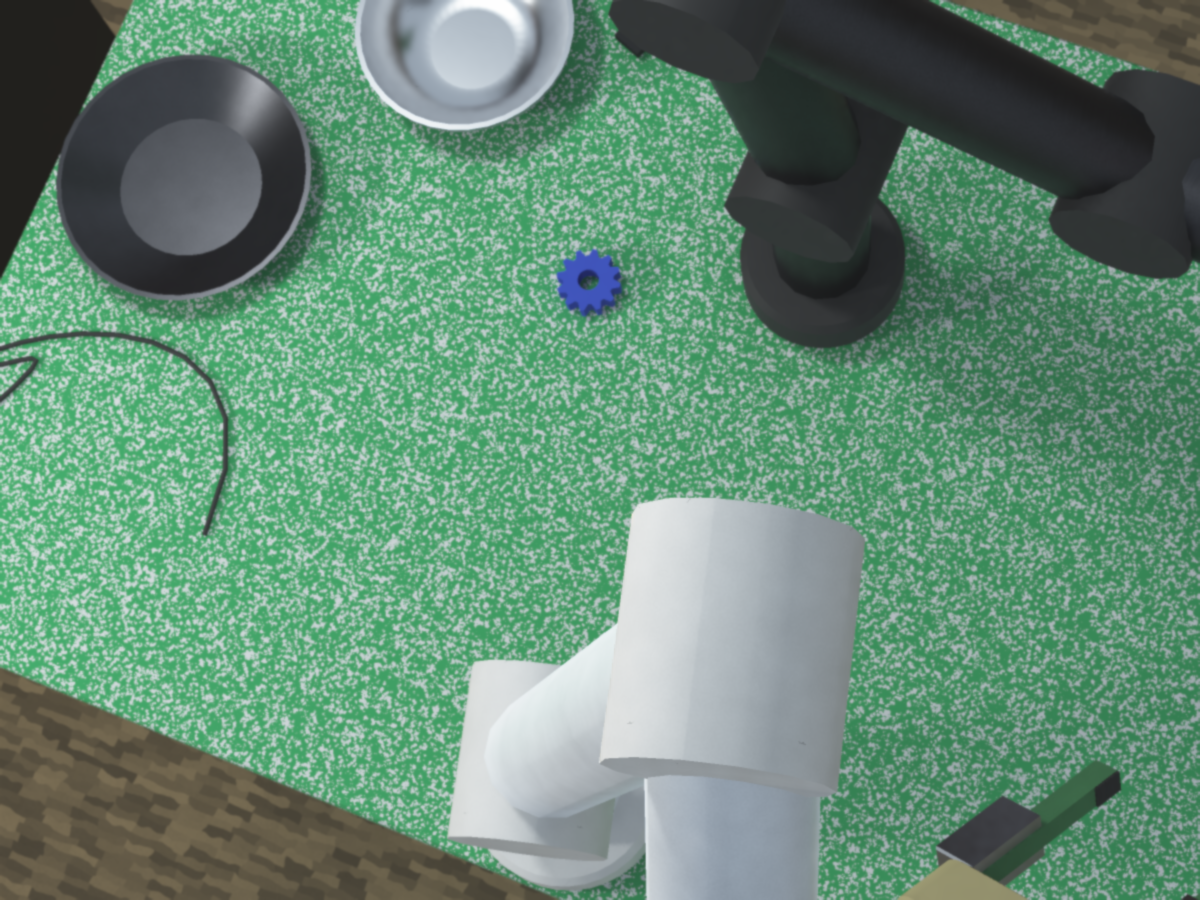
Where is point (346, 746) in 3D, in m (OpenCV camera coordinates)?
(-0.140, 0.164, 1.440)

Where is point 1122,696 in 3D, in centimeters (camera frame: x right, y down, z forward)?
(28.2, 13.3, 140.5)

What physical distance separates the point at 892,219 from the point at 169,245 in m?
0.420

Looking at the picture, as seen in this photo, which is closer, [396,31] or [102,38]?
[396,31]

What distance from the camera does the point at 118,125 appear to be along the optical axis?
60.31 inches

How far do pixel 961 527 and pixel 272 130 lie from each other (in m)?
0.461

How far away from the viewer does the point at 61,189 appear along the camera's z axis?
4.968ft

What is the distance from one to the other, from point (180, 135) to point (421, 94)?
0.478ft

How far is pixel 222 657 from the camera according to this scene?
1460 millimetres

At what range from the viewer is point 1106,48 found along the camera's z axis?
2.491 metres

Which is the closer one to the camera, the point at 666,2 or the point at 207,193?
the point at 666,2

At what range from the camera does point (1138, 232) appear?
1212 millimetres

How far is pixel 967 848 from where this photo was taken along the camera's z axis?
3.722ft

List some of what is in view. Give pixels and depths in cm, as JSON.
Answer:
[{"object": "bowl", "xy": [463, 57], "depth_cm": 152.9}]

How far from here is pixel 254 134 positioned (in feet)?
5.010

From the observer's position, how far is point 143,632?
1.468 meters

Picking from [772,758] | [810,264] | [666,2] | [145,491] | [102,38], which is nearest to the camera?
[772,758]

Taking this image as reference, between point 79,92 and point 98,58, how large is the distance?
0.037m
